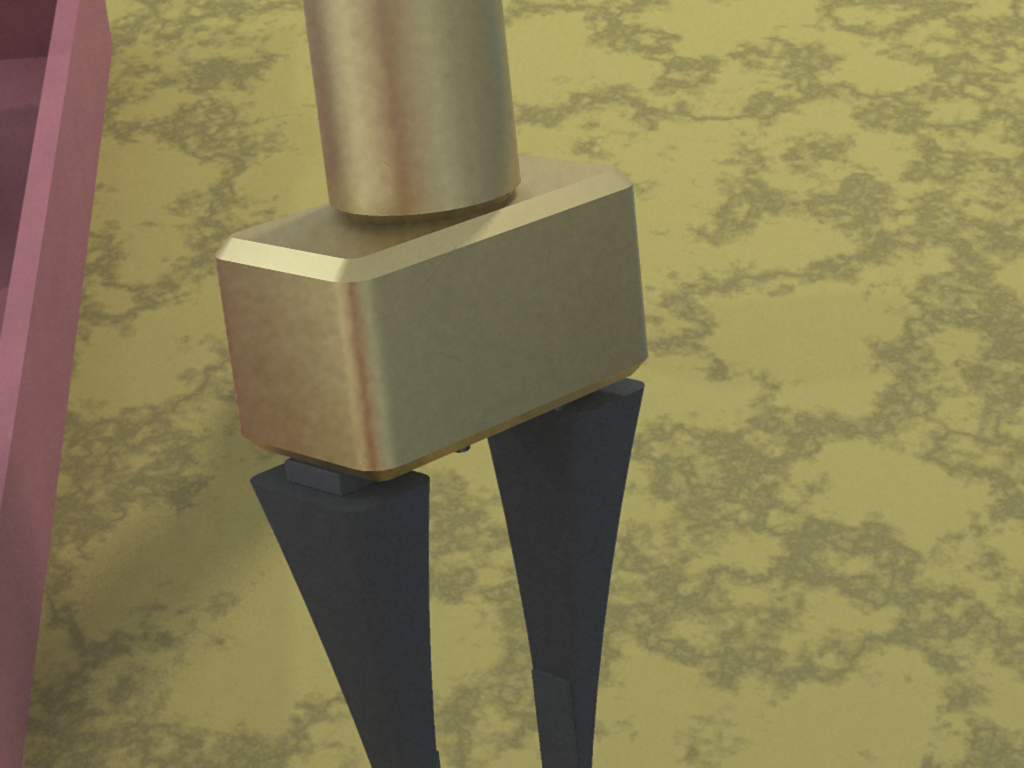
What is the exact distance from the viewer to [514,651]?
34.58 inches

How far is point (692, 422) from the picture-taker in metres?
0.981

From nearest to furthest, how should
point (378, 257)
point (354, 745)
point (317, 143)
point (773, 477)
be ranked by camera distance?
1. point (378, 257)
2. point (354, 745)
3. point (773, 477)
4. point (317, 143)

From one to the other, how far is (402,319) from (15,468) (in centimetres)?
34.9

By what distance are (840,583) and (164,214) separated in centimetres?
39.1

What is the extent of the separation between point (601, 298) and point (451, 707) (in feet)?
0.938

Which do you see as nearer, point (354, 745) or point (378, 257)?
point (378, 257)

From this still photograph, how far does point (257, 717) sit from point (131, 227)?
1.082ft

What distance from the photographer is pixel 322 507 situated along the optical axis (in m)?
0.580

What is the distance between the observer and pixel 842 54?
121.2cm

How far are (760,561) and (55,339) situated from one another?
30.5 cm

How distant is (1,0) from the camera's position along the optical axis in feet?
3.978

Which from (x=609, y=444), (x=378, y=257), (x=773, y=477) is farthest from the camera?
(x=773, y=477)

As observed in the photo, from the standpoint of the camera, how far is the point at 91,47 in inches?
45.75

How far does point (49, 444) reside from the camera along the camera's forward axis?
37.47 inches

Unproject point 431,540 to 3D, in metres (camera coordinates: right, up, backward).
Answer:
(-0.031, -0.061, -0.929)

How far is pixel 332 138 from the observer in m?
0.582

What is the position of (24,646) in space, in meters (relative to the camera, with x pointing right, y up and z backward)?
(-0.176, -0.095, -0.864)

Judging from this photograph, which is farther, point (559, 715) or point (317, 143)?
point (317, 143)

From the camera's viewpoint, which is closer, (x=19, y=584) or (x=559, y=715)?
(x=559, y=715)

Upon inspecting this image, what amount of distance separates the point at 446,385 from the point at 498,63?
0.079 m

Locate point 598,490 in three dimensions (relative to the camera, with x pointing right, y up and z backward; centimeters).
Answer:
(2.3, -2.8, -63.9)

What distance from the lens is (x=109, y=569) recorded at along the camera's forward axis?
3.026ft
